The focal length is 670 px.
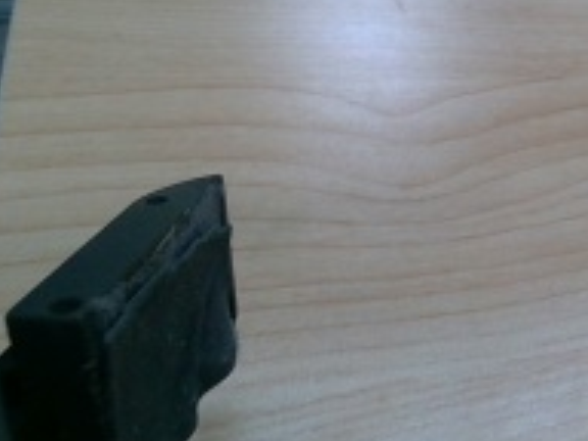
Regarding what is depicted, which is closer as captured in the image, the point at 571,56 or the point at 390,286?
the point at 390,286

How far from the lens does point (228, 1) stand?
196 millimetres

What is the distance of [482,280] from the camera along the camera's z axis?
0.460 feet

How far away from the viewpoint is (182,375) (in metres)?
0.09

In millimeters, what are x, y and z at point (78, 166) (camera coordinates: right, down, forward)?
(-45, -12, 153)

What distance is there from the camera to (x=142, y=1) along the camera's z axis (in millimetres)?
193

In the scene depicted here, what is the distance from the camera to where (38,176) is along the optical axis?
0.15 metres

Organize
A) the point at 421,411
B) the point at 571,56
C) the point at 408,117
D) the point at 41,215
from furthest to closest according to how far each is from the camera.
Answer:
the point at 571,56, the point at 408,117, the point at 41,215, the point at 421,411

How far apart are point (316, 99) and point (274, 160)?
0.97 inches

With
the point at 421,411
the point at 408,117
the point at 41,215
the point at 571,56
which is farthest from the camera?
the point at 571,56

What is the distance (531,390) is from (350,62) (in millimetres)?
102

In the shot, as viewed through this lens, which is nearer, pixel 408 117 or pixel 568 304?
pixel 568 304

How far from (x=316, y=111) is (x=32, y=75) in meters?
0.07

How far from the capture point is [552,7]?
212 millimetres

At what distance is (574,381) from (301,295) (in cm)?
5.7

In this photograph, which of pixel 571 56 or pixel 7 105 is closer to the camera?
pixel 7 105

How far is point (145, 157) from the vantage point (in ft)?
0.51

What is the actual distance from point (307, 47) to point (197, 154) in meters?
0.05

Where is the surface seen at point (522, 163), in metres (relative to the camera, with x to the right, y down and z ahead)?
(0.058, -0.014, 0.163)

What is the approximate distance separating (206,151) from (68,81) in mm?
39

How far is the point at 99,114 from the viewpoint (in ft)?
0.54

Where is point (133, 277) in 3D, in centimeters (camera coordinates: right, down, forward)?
(-1.6, 0.6, 7.4)

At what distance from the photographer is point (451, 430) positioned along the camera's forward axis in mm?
119
